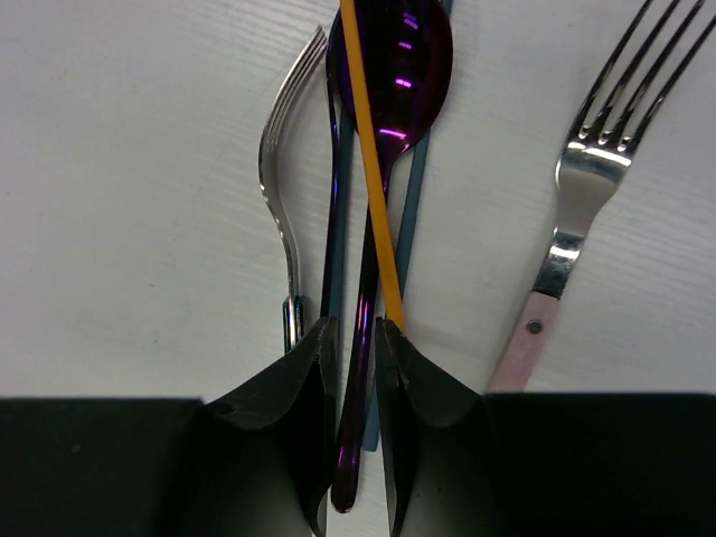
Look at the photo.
Q: When you look at this picture and think about how far things are from the camera, which would you say is nearer, pixel [584, 247] or pixel [37, 179]? Tell me briefly.
A: It's pixel [584, 247].
Q: Tell me if pixel [178, 484] is farther away than pixel [632, 360]. Reply YES or NO.
A: NO
Q: How far does pixel [331, 24] sit from pixel [703, 139] (centimeters)? Tell me briefly.
A: ~13.6 cm
